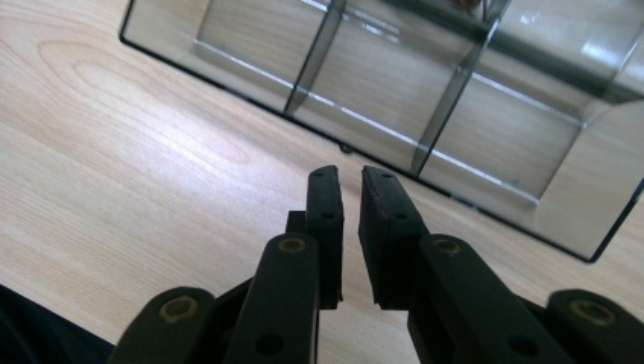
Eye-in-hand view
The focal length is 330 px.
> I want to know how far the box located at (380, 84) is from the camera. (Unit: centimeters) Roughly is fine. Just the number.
15
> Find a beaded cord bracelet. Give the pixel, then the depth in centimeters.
Not in view.
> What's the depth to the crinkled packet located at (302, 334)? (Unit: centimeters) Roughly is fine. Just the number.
Can't see any crinkled packet.
